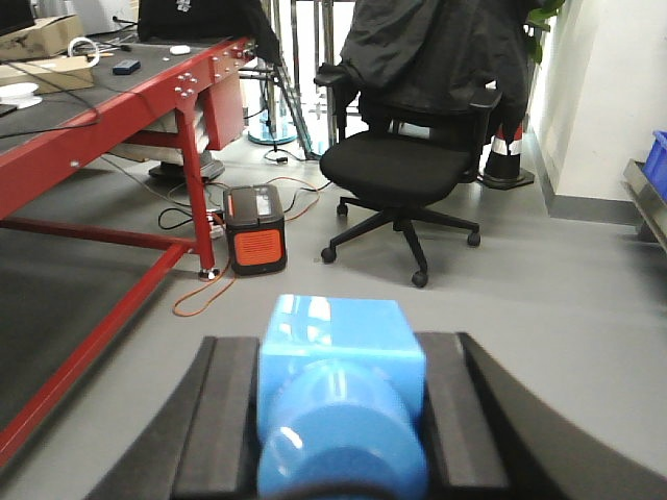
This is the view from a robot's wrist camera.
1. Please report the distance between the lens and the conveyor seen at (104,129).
Approximately 1.27 m.
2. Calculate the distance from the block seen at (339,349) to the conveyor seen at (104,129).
Approximately 1.33 m.
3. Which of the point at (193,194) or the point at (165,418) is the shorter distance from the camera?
The point at (165,418).
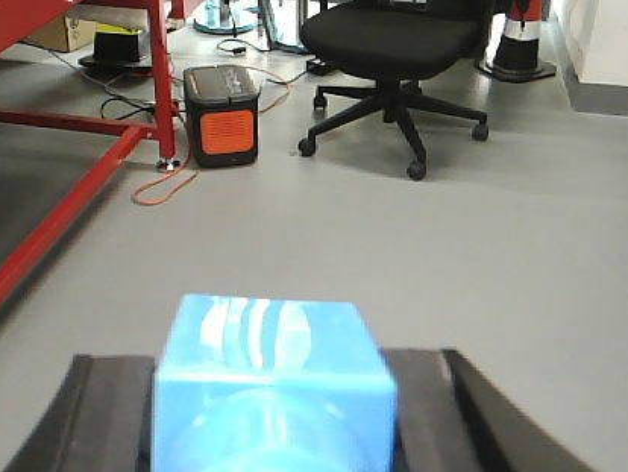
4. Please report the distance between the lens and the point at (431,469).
Approximately 0.09 m.
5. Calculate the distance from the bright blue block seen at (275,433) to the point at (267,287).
Approximately 1.82 m.
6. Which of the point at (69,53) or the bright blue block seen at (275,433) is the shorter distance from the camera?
The bright blue block seen at (275,433).
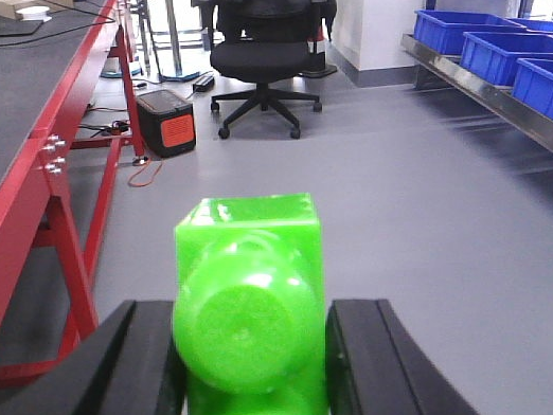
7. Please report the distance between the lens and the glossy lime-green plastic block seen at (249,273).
Approximately 0.09 m.
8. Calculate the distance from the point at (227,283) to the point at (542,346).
Approximately 1.69 m.
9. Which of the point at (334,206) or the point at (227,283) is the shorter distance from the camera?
The point at (227,283).
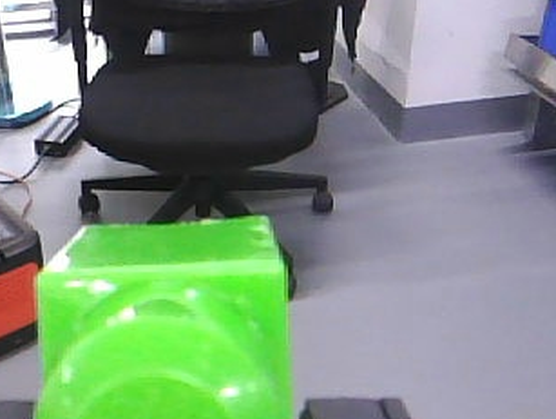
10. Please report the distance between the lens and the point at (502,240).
Approximately 2.17 m.
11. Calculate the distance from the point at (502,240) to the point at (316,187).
Approximately 0.45 m.
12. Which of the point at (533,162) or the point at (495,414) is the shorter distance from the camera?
The point at (495,414).
